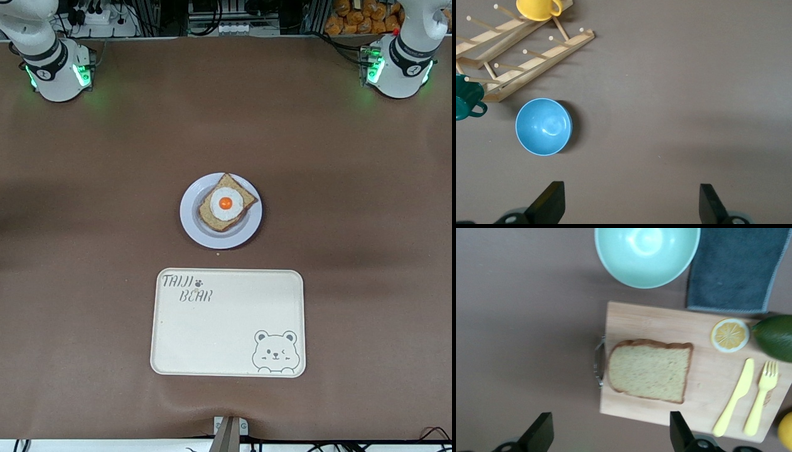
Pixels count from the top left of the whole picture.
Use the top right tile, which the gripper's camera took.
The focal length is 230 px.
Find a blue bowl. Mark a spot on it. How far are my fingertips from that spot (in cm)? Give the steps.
Where the fingertips would meet: pixel (632, 195), depth ≈ 16.4 cm
Blue bowl: pixel (543, 126), depth ≈ 56.4 cm
Forward = object depth - fingertip depth = 56.4 - 16.4 = 40.0 cm
Right of the fingertips ≈ -24.6 cm
Down from the fingertips ≈ -2.0 cm
Distance = √(forward² + right² + down²) = √(40.0² + (-24.6)² + (-2.0)²) = 47.0 cm
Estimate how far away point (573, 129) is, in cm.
57.6
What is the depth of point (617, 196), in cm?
57.3
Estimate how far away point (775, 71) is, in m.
0.54
